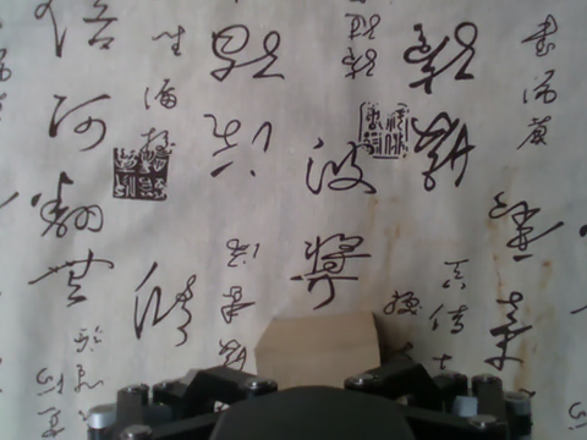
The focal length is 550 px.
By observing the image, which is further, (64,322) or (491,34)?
(64,322)

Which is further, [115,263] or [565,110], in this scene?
[115,263]

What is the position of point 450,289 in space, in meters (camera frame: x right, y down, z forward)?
(0.088, 0.039, 0.306)

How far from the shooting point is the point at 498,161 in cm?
30.1

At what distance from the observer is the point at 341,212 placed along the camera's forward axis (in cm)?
31.0

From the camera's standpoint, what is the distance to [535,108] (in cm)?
29.8

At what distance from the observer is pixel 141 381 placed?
324 millimetres

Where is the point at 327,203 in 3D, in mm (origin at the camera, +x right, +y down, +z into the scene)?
(19, -9, 310)

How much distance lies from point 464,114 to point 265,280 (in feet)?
0.475

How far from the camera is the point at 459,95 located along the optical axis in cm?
30.1

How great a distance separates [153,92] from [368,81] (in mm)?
121

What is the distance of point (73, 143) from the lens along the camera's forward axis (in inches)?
12.57

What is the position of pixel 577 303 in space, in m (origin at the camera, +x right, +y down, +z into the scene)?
(0.157, 0.046, 0.299)

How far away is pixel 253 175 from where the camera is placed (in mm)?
312

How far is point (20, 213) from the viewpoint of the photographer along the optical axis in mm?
324

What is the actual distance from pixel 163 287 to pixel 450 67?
8.02 inches

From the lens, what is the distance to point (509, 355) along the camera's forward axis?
30.4cm

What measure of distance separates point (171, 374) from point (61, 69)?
184 millimetres

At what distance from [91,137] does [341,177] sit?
14.3 cm

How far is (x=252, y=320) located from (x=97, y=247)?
0.322ft
